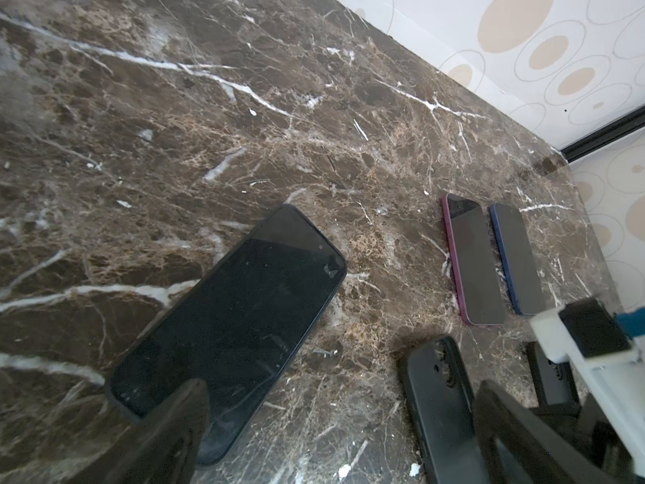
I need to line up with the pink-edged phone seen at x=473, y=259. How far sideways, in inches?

Right: 6.3 inches

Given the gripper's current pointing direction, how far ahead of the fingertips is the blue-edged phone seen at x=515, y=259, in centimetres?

25.5 centimetres

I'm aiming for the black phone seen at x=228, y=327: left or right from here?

Left

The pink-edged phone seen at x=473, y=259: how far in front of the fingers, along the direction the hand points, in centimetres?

21.0 centimetres

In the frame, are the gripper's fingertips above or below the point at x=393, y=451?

Above

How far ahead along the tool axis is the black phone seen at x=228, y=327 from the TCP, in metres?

0.065 metres

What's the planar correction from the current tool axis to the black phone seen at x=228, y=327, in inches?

Left: 2.6 inches / down: 1.2 inches

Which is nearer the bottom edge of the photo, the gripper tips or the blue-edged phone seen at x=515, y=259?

The gripper tips

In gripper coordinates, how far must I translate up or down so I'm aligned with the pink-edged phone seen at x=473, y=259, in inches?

Down: 2.8 inches

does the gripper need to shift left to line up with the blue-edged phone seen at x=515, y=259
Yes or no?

No

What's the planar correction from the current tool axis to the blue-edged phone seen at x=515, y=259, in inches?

Right: 9.6 inches / down: 3.8 inches

